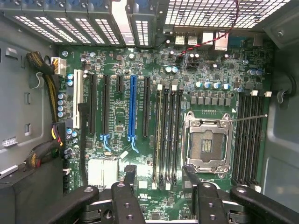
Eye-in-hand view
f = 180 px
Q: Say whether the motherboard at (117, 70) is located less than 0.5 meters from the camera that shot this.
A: yes
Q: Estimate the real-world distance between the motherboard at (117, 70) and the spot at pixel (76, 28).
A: around 8.4 centimeters
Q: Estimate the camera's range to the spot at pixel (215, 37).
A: around 24.5 centimeters
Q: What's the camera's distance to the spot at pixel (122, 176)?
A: around 29.0 centimeters
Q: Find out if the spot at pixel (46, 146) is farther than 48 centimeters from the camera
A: no
